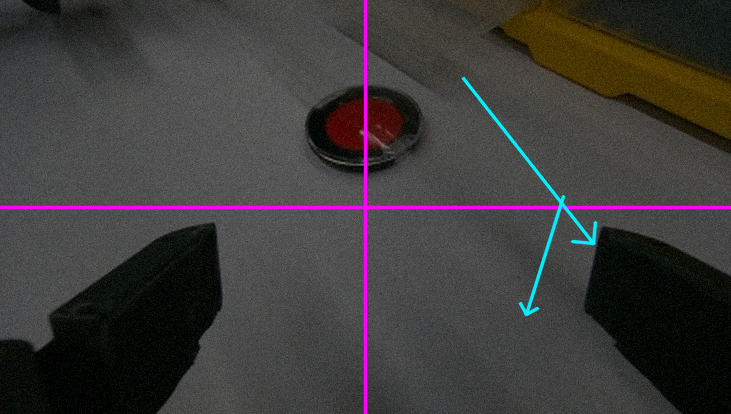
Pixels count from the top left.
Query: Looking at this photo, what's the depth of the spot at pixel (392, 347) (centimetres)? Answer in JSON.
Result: {"result_cm": 13.4}
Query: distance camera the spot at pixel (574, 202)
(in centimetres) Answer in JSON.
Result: {"result_cm": 16.7}
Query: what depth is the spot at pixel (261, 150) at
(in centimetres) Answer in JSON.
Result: {"result_cm": 20.1}
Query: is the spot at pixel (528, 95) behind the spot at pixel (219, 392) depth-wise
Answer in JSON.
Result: {"result": true}
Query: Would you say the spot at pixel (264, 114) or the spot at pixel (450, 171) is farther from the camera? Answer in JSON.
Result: {"result": "spot at pixel (264, 114)"}
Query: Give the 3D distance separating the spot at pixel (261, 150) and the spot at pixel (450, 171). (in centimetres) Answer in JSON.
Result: {"result_cm": 10.0}
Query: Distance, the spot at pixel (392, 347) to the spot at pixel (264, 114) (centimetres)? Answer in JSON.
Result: {"result_cm": 15.1}
